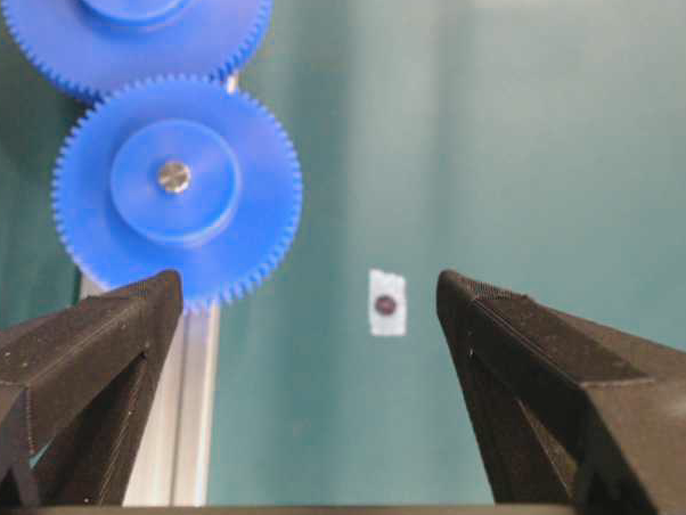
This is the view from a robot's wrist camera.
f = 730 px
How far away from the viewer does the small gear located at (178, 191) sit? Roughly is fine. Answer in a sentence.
It's 11 inches away.
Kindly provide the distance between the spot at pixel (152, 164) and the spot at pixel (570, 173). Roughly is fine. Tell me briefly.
Somewhere around 9 inches.
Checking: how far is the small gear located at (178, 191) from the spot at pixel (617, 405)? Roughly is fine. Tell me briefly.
About 9 inches.
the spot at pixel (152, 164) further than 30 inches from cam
nope
